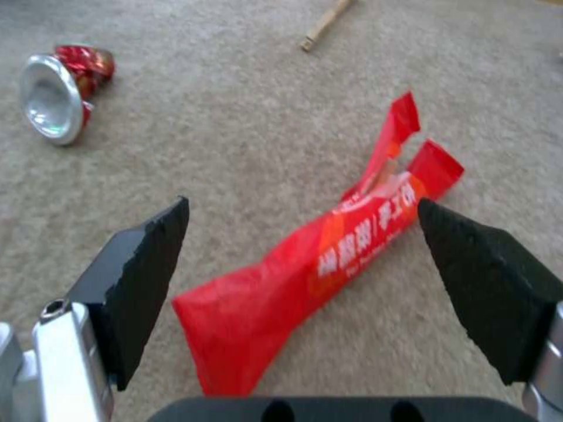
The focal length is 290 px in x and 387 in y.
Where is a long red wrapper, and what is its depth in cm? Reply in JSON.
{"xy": [239, 317], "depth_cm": 15.2}
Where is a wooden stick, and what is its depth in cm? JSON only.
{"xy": [314, 36], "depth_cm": 42.4}
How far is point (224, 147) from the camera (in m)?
0.281
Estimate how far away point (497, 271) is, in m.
0.082
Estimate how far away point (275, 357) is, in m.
0.174
